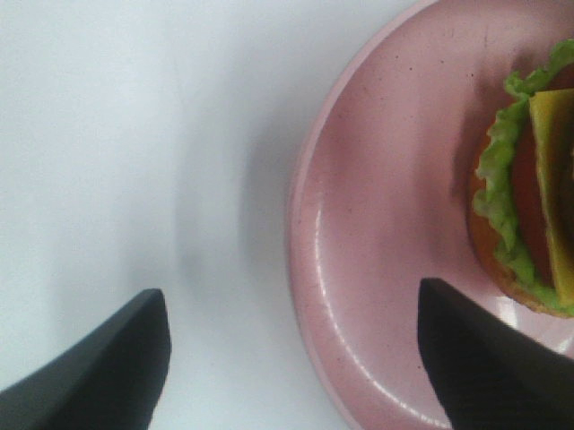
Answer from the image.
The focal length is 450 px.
**Would moving the gripper 4 inches in its pointing direction leave it still before the burger @ (529,206)? (yes/no)**
No

**Say the move that gets the fingers lined up with the burger @ (529,206). Use inches.**
Right by 3.6 inches and up by 0.4 inches

**how far the round pink plate @ (386,225) from gripper fingers
Use inches.**
About 3.5 inches

